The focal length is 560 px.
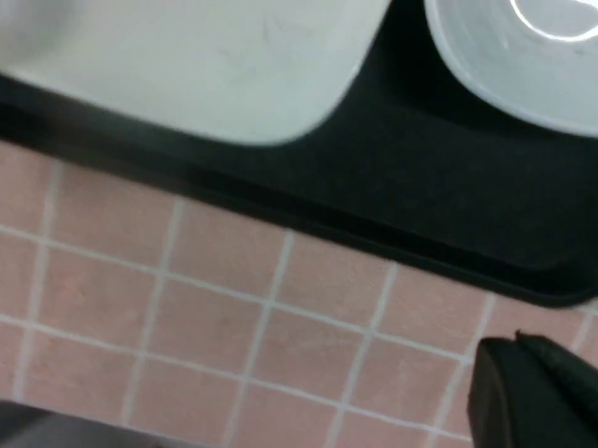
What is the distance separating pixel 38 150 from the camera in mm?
218

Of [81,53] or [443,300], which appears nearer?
[81,53]

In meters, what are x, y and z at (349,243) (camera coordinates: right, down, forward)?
(0.022, 0.008, 0.243)

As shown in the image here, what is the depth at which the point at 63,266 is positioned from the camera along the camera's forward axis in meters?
0.242

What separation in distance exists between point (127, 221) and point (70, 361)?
72 millimetres

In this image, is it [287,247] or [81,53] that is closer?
[81,53]

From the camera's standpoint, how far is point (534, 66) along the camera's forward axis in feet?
0.727

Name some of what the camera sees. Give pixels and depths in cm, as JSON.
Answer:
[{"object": "pink tiled table", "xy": [146, 292], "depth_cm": 24.8}]

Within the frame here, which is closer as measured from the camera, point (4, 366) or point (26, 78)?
point (26, 78)

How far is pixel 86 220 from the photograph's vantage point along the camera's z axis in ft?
0.775

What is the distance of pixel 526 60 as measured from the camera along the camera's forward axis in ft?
0.726

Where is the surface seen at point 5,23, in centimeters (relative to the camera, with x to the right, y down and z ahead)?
(-10.3, -7.0, 20.1)

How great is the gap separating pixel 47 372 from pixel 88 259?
0.059 meters

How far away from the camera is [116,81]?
20.6 centimetres

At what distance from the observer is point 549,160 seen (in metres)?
0.242

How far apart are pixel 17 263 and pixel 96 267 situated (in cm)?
3.2

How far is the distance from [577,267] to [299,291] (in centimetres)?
12.7

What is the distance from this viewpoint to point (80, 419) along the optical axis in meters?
0.266
